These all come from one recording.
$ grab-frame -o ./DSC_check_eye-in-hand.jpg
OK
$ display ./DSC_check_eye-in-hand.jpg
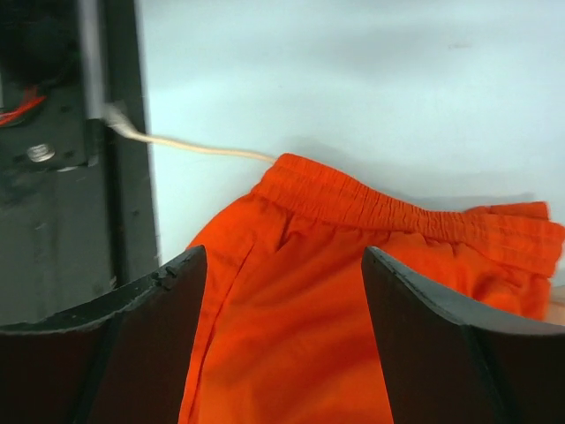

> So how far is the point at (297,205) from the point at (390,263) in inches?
about 6.9 inches
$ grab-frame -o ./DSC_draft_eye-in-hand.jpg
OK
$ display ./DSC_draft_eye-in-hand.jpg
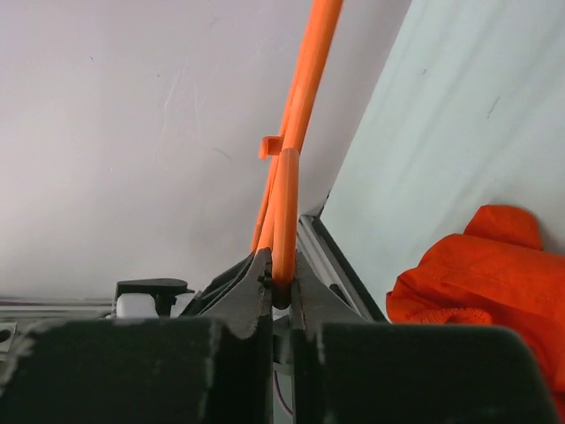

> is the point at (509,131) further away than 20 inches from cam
nope
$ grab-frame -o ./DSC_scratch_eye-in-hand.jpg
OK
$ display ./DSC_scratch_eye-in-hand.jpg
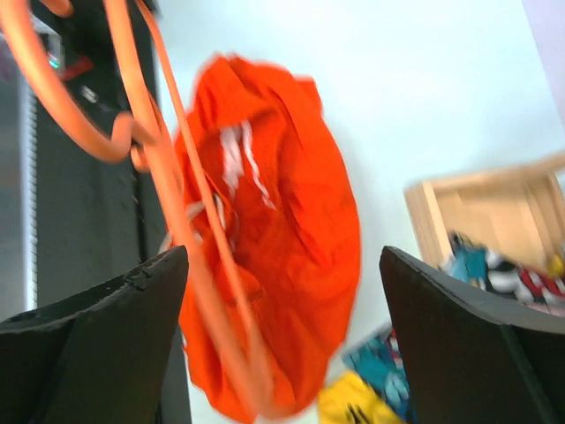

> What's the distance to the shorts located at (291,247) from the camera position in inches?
about 17.6 inches
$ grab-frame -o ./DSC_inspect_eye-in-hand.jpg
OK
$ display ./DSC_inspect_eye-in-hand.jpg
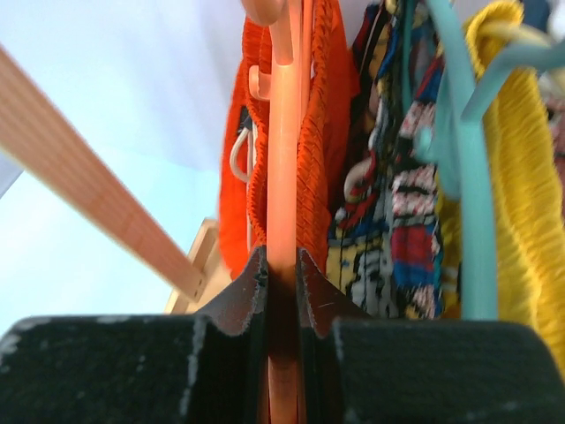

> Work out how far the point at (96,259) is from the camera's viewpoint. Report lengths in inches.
about 26.0 inches
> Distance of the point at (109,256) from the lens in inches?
about 26.0 inches
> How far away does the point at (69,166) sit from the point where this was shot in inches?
about 10.7 inches
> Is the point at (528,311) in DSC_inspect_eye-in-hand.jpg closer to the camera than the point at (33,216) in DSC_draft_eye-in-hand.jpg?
yep
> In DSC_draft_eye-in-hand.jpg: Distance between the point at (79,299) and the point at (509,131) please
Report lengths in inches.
about 35.2 inches
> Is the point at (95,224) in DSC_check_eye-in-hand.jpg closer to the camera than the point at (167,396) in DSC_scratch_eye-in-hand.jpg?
yep
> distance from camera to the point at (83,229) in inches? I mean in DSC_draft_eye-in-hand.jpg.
about 27.1 inches
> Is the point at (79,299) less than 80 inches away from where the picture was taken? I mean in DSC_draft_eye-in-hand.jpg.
yep
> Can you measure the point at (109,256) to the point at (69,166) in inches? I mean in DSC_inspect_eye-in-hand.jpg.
about 17.3 inches
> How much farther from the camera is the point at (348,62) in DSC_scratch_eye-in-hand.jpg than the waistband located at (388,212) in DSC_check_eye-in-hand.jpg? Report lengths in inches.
11.2 inches
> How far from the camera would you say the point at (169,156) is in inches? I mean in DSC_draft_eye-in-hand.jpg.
about 25.1 inches
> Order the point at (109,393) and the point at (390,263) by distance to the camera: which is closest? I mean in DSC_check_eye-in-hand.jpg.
the point at (109,393)
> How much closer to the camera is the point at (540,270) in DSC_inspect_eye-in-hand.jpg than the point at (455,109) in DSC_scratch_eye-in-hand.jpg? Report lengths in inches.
16.6 inches
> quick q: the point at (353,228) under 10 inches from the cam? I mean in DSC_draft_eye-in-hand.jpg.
nope
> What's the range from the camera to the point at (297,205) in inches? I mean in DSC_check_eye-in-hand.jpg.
about 11.5 inches
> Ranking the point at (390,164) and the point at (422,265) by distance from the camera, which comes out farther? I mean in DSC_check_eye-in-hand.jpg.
the point at (390,164)
